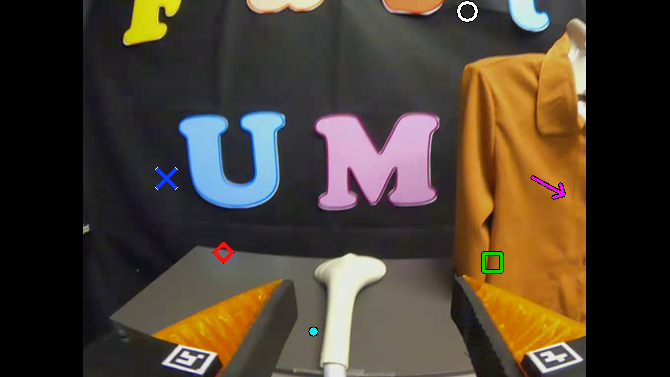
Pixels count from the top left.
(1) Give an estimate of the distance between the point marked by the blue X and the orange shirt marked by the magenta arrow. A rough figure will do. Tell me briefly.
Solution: The distance is about 40 in.
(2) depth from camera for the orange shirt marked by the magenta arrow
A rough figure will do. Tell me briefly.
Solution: About 15 in.
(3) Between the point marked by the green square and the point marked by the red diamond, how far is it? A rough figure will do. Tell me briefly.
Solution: About 20 in apart.
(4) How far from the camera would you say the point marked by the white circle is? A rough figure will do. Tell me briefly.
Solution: Approximately 31 in.
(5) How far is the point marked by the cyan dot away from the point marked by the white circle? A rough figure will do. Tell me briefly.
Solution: The distance is about 41 in.
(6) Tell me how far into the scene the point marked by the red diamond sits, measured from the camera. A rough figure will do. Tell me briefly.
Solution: I'd say 26 in.
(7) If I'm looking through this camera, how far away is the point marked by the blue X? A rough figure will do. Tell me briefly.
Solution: 36 in, roughly.
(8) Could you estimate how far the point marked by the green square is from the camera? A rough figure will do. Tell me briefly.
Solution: Depth: 16 in.
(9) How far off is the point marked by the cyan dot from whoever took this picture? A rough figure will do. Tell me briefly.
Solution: Somewhere near 16 in.
